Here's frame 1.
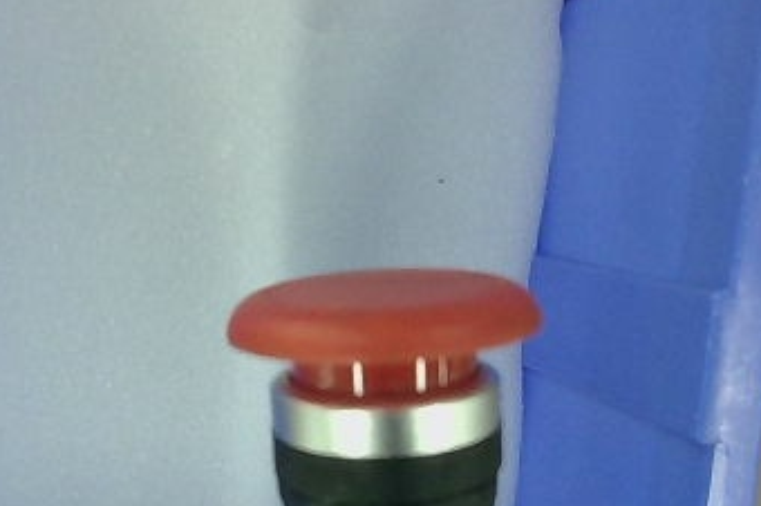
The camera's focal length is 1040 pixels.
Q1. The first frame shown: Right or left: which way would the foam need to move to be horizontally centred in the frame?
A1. right

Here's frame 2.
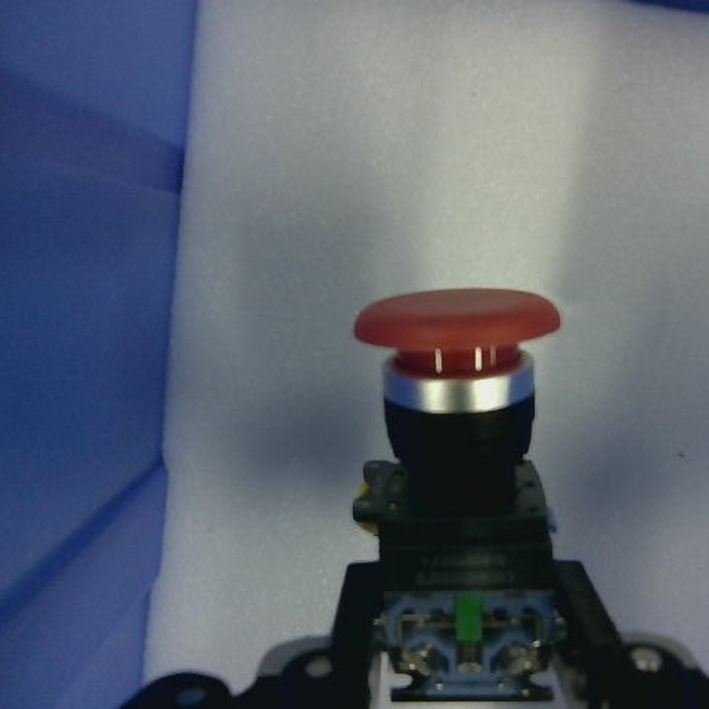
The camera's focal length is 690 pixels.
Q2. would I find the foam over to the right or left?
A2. right

